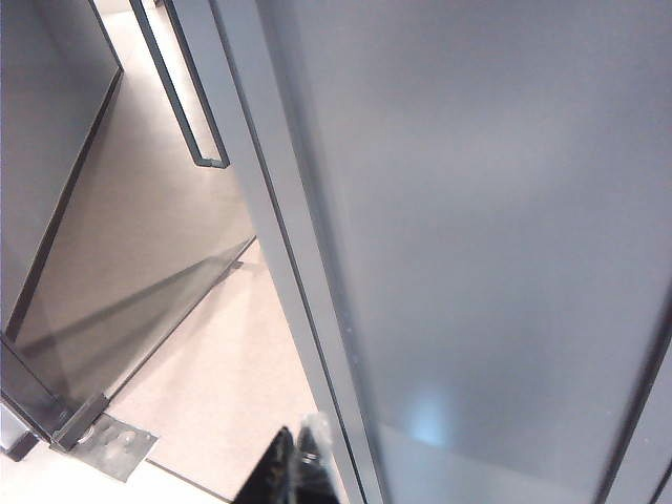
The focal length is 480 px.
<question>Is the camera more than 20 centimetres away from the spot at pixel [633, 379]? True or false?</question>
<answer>True</answer>
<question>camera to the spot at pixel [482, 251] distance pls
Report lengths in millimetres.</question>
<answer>281</answer>
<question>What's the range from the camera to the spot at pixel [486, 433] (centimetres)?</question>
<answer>39.7</answer>
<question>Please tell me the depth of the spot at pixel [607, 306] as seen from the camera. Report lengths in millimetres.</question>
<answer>270</answer>
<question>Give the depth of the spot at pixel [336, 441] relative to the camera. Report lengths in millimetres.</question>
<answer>492</answer>
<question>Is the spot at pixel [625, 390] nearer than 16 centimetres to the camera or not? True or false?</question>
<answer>False</answer>
